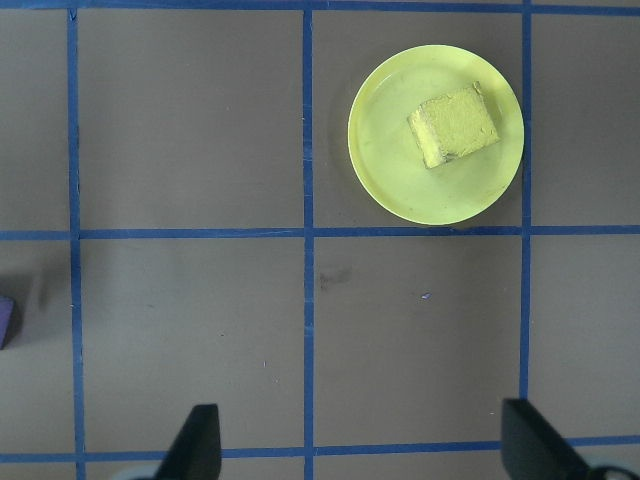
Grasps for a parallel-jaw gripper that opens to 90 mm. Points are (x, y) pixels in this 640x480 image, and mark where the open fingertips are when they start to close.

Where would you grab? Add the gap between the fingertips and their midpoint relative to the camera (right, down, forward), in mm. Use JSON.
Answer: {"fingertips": [[446, 87], [464, 165]], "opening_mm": 78, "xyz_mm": [131, -112, 459]}

